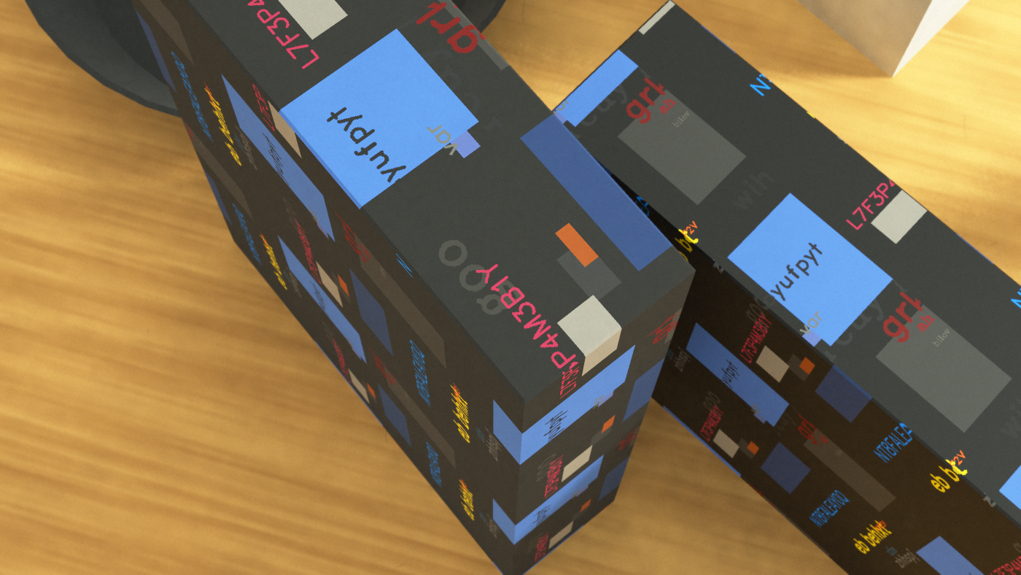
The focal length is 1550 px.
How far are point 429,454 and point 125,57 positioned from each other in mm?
250

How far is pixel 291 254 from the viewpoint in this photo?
1.803ft

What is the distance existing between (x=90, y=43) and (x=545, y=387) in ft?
1.27

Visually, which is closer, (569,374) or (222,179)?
(569,374)

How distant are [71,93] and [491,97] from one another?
0.36 metres

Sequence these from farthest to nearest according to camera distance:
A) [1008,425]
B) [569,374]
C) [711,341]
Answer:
[711,341] > [1008,425] > [569,374]

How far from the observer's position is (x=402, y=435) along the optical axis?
617 mm

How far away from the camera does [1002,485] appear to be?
47.3 cm

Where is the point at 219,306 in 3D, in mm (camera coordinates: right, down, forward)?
(-126, 8, 670)

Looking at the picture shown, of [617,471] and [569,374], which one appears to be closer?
[569,374]

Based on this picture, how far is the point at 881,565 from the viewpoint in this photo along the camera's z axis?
59.4 centimetres

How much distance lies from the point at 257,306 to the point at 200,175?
0.223 feet

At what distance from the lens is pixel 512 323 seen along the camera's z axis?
0.38m

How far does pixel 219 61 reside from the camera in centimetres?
42.2

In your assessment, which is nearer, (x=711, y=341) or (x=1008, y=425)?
(x=1008, y=425)

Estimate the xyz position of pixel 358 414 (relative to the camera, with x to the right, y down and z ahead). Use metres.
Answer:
(-0.064, 0.054, 0.654)

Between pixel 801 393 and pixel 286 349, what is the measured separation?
9.46 inches

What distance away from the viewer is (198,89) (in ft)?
1.59

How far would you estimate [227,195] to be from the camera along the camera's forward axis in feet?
1.95

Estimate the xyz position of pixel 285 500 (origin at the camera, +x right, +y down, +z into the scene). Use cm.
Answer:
(-9.3, 8.8, 64.2)

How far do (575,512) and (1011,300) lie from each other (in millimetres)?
184

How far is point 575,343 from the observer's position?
0.38 metres

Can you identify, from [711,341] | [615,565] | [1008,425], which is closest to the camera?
[1008,425]
